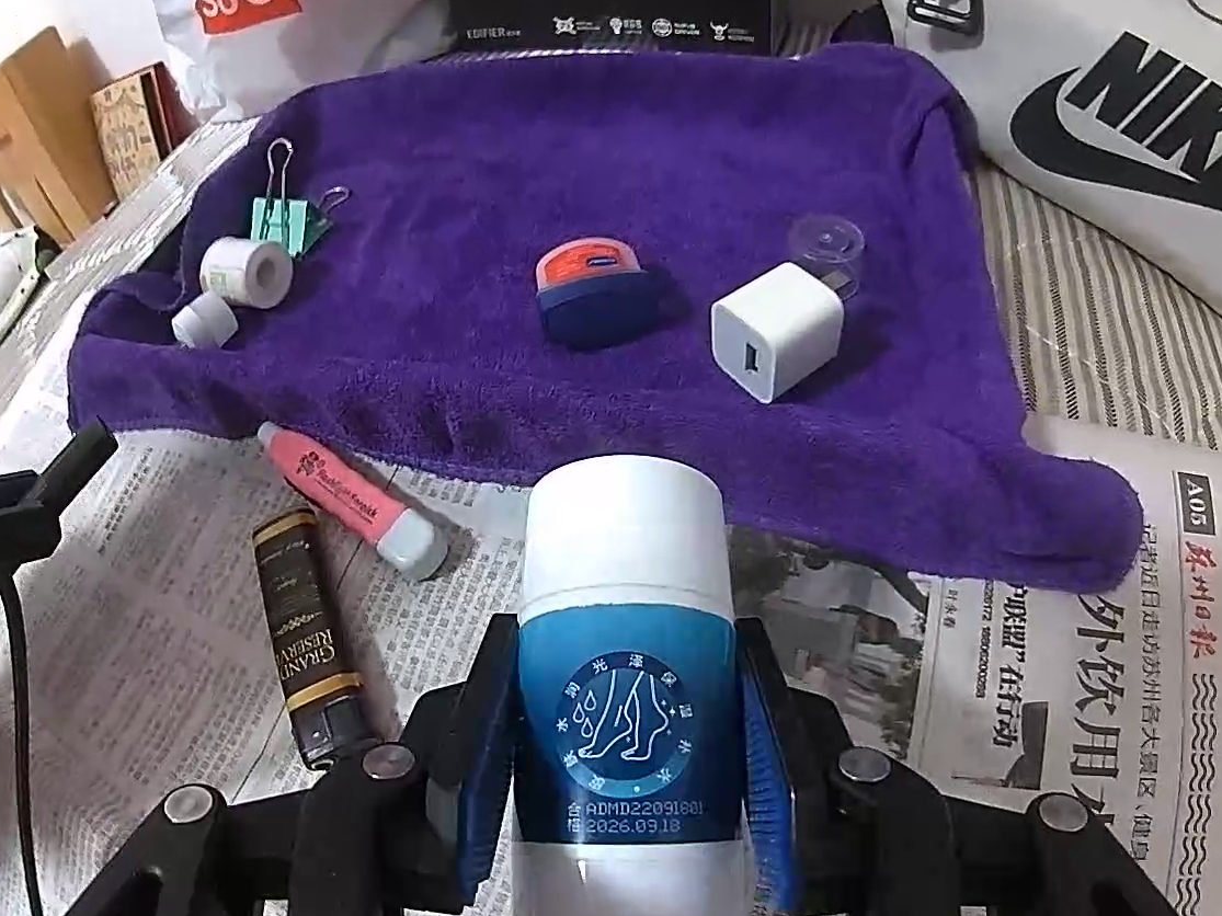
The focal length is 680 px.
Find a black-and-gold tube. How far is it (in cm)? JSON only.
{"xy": [305, 633], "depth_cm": 16.2}
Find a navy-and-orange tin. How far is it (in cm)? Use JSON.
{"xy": [598, 289], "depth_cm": 19.8}
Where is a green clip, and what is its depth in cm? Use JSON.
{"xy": [284, 215], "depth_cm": 26.0}
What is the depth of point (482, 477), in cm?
19.3
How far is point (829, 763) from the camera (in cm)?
8.1
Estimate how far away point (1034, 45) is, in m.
0.195
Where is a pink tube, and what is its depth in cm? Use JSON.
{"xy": [352, 494], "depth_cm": 18.3}
